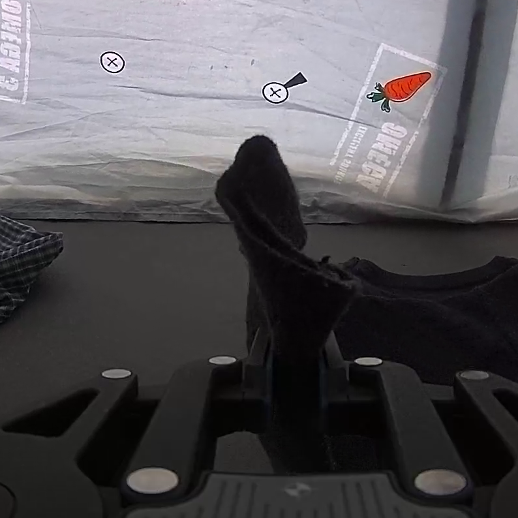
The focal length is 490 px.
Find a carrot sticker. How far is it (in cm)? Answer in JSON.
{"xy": [396, 90], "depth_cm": 52.4}
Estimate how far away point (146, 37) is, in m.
0.48
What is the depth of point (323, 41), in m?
0.49
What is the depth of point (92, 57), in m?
0.49
